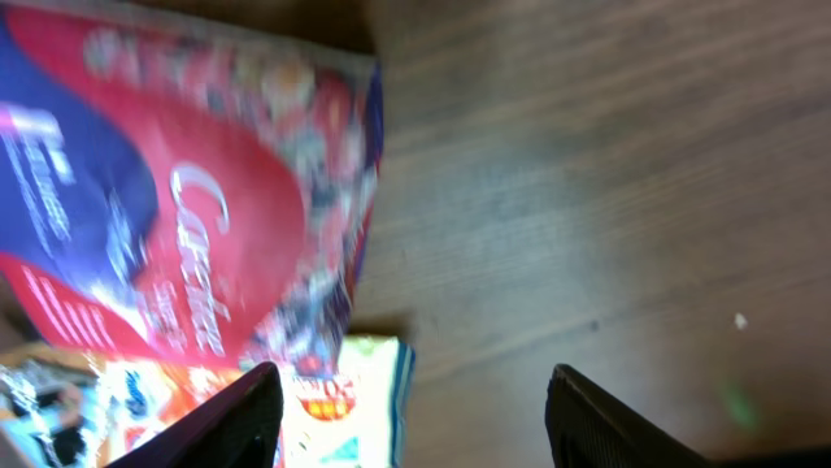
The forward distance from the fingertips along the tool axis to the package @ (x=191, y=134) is 0.04 m.
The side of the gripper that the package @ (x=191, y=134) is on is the left.
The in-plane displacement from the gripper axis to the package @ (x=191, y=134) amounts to 0.06 m left and 0.05 m up.
